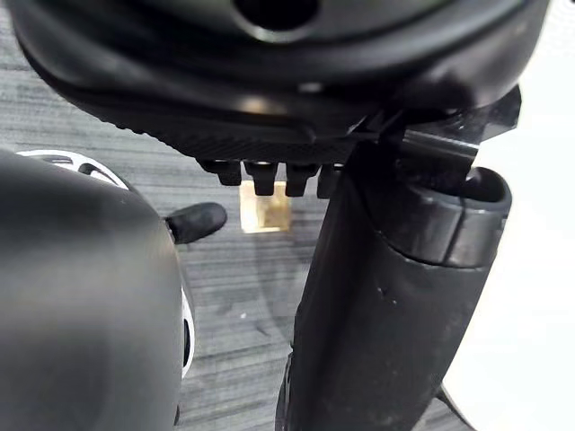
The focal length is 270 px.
Find the distance between the spot at 75,408 and the spot at 260,229.
A: 0.91 meters B: 0.60 meters
Answer: B
How far off is the spot at 89,296 from the spot at 316,145?
A: 0.15 meters B: 0.65 meters C: 0.31 meters D: 0.07 meters
Answer: D
quick check: the spot at 192,180 or the spot at 316,145 closer to cam?
A: the spot at 316,145 B: the spot at 192,180
Answer: A
Compute the depth of the spot at 75,408 in camera coordinates.
A: 0.07 meters B: 0.03 meters
Answer: A
what depth is the spot at 260,229 at
A: 0.66 meters B: 1.02 meters
Answer: A
I want to know how far the spot at 332,381 is from the spot at 192,180.
A: 0.62 meters B: 0.35 meters
Answer: A
